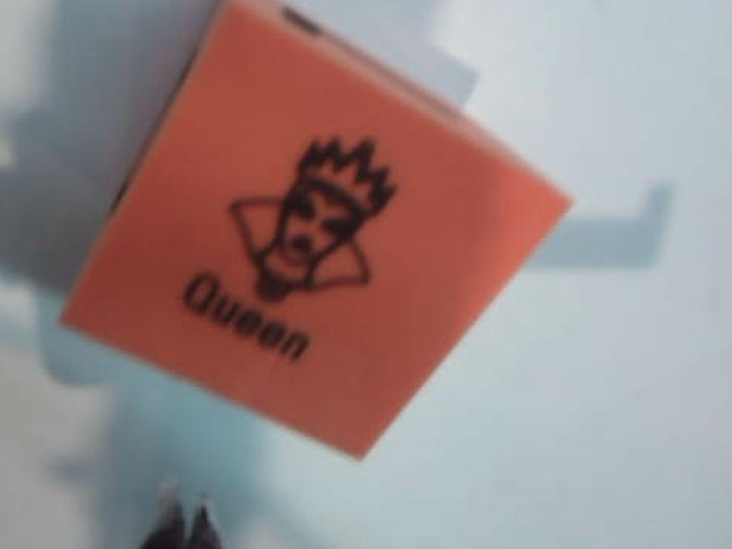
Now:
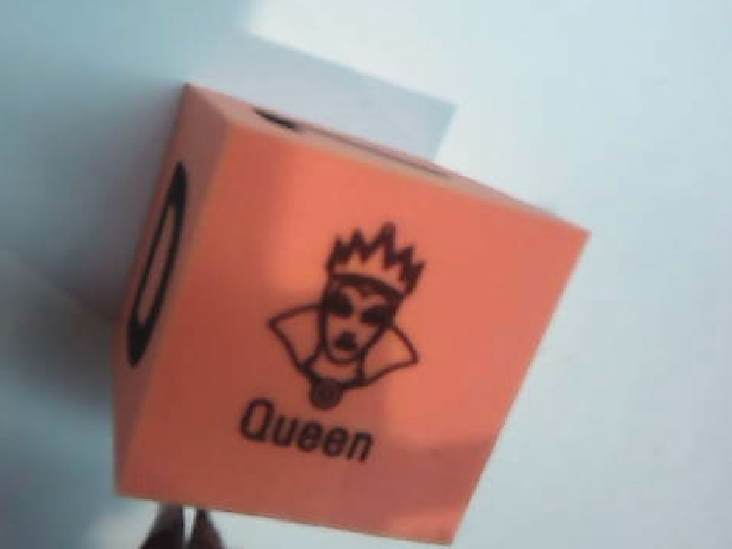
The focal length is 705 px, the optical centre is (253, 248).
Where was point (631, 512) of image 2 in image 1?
out of view
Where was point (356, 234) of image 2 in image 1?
moved
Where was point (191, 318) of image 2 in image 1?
moved
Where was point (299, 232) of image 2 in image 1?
moved
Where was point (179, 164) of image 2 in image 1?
moved
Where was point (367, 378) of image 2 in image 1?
moved
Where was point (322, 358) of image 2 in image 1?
moved
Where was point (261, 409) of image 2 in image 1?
moved
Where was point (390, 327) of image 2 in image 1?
moved
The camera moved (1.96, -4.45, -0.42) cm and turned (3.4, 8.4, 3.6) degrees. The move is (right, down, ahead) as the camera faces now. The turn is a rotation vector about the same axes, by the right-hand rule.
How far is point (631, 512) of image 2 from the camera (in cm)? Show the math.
Match in image 1: out of view, so can't triangulate
Depth ≈ 18.9 cm
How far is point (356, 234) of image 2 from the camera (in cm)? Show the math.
Match in image 1: it moved, so can't triangulate
Depth ≈ 8.4 cm
